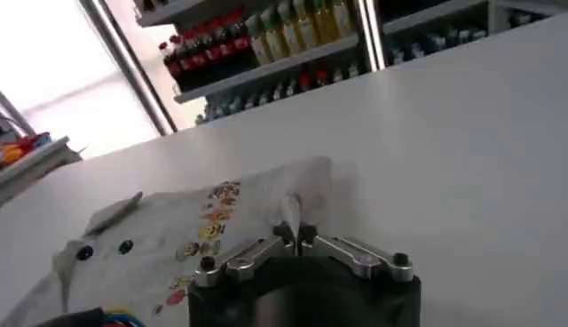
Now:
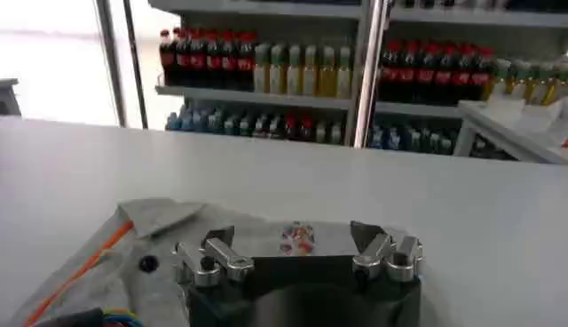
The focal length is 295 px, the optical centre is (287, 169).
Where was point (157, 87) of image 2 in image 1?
[175, 97]
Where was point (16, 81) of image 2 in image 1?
[67, 138]
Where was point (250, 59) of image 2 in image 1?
[244, 35]
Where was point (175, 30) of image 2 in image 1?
[171, 39]
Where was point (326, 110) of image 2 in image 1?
[336, 54]
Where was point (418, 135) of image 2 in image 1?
[444, 40]
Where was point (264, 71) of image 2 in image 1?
[262, 41]
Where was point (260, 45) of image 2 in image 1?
[250, 18]
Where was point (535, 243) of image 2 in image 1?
[549, 103]
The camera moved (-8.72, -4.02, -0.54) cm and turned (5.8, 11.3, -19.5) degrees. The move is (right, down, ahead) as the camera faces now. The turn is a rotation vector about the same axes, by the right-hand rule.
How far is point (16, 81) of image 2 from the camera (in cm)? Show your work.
Same point in image 1: (67, 138)
Lens distortion: small
Corrected for the turn = (67, 138) rotated by (-5.8, -11.3, 19.5) degrees = (-10, 70)
Disparity in x = -10 - 16 = -26 px
Pixels from centre = -10 - 287 = -297 px
Depth = (focal length * move right - pixels from centre * move ahead) / disparity = (295 * (-8.72) - (-297) * (-0.54)) / (-26) = (-2572.4 - 160.38) / (-26) = -2732.78 / (-26) = 105.1 cm
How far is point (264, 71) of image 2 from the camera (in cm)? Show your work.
Same point in image 1: (262, 41)
Lens distortion: small
Corrected for the turn = (262, 41) rotated by (-5.8, -11.3, 19.5) degrees = (244, 62)
Disparity in x = 244 - 264 = -20 px
Pixels from centre = 244 - 287 = -43 px
Depth = (focal length * move right - pixels from centre * move ahead) / disparity = (295 * (-8.72) - (-43) * (-0.54)) / (-20) = (-2572.4 - 23.22) / (-20) = -2595.62 / (-20) = 129.8 cm
